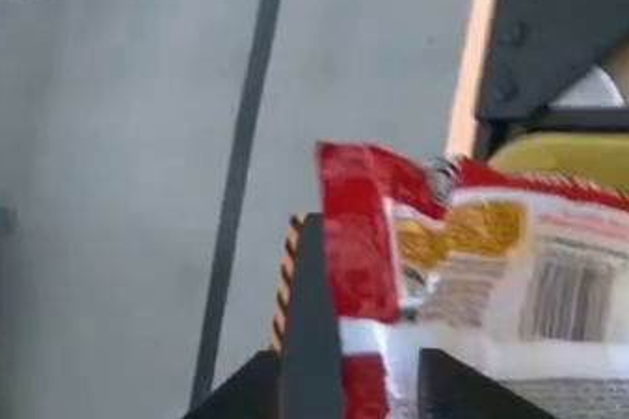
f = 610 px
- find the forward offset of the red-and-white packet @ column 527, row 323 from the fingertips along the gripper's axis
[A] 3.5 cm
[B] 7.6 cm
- A
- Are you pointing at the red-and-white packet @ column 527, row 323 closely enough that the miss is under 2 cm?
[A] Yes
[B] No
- B
